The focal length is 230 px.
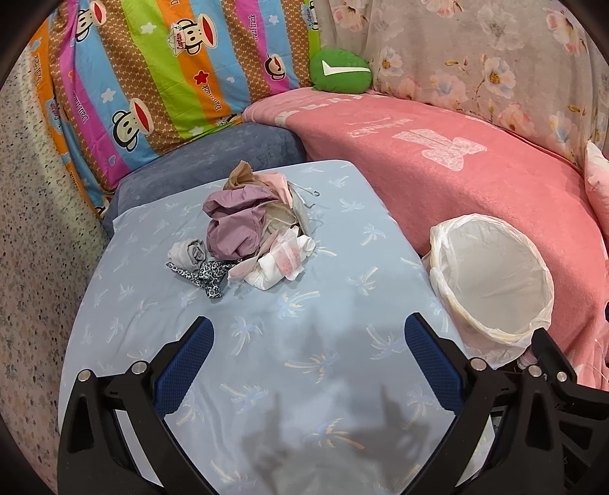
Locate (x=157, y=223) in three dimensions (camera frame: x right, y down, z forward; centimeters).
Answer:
(-36.2, -6.1, 46.9)

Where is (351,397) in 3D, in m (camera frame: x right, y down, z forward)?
(0.043, 0.152, 0.202)

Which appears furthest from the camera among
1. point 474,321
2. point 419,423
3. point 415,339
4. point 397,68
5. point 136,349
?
point 397,68

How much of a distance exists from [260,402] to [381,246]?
270 mm

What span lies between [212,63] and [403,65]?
0.90m

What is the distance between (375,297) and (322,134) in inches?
22.26

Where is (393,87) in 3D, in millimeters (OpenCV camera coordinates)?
(447, -862, 971)

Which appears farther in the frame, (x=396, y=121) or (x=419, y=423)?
(x=396, y=121)

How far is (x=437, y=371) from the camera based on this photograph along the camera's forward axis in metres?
0.07

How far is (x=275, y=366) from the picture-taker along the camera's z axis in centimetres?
23.5

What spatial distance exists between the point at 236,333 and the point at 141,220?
45.4 centimetres

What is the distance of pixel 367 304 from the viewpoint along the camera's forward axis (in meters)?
0.28

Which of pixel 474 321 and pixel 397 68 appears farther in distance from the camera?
pixel 397 68

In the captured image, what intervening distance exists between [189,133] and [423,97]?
1142 millimetres

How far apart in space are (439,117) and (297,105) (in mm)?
589

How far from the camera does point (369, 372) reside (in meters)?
0.22

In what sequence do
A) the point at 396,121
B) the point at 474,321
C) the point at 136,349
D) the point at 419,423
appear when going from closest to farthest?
the point at 419,423 → the point at 474,321 → the point at 136,349 → the point at 396,121

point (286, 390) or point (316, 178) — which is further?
point (316, 178)

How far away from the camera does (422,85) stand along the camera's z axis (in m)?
0.84

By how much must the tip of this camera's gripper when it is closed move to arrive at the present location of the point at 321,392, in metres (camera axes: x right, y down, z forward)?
(0.012, 0.114, 0.079)

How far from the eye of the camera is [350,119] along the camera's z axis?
2.195 feet

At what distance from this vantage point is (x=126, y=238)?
0.45m

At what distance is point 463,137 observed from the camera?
1.821 ft

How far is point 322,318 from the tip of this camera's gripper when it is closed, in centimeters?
15.1

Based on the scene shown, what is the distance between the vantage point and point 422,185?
18.24 inches

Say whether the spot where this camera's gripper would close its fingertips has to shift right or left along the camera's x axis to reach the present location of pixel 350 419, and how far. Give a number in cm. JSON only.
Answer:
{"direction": "right", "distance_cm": 4.1}

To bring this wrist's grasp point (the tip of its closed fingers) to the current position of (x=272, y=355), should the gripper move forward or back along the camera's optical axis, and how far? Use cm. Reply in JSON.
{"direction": "forward", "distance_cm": 11.5}
